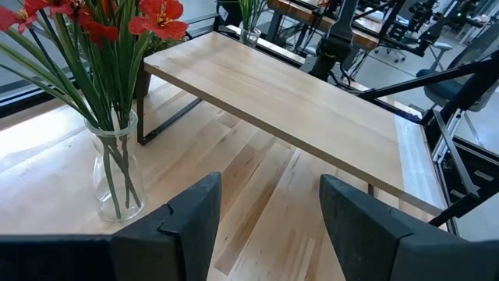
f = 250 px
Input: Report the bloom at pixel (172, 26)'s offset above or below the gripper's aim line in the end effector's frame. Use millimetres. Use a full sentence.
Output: For the arm to point straight at the bloom at pixel (172, 26), its up/down shift in the gripper's own frame is 71 millimetres up.
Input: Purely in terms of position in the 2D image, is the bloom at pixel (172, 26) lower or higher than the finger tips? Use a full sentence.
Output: In the 2D image, the bloom at pixel (172, 26) appears higher than the finger tips.
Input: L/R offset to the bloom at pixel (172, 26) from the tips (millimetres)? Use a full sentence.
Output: Laterally, the bloom at pixel (172, 26) lies away from the gripper tips by 63 millimetres left.
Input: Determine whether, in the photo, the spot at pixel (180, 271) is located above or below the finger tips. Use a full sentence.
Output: The spot at pixel (180, 271) appears below the finger tips in the photo.
